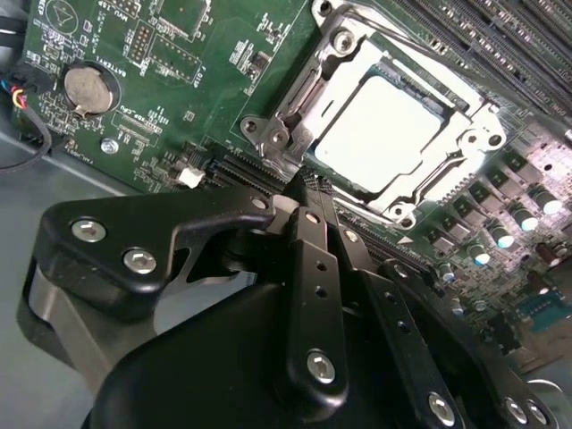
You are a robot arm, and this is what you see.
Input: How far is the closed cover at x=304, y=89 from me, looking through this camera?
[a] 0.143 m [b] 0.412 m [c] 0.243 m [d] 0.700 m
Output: a
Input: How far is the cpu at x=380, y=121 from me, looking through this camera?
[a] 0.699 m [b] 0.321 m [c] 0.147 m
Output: c
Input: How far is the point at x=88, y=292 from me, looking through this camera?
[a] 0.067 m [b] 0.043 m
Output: a
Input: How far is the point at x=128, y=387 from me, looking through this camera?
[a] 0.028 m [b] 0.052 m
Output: b
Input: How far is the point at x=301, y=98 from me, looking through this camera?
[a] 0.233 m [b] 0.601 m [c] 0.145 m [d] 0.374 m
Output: c
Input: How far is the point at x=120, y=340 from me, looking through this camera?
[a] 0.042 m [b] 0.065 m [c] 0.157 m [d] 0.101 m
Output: b
